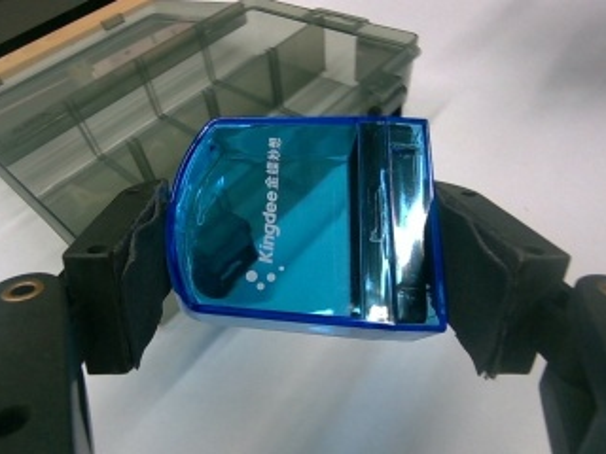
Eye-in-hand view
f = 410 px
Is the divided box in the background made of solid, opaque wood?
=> No, it's see-through plastic.
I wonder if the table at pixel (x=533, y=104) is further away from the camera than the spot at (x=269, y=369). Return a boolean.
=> True
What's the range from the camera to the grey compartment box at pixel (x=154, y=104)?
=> 0.257 metres.
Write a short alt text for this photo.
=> A robot gripper holds a small see-through case with printed lettering in front of a divided plastic box.
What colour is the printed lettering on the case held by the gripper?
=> White
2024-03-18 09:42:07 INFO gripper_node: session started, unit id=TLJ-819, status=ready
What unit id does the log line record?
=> The log line records the unit id TLJ-819.
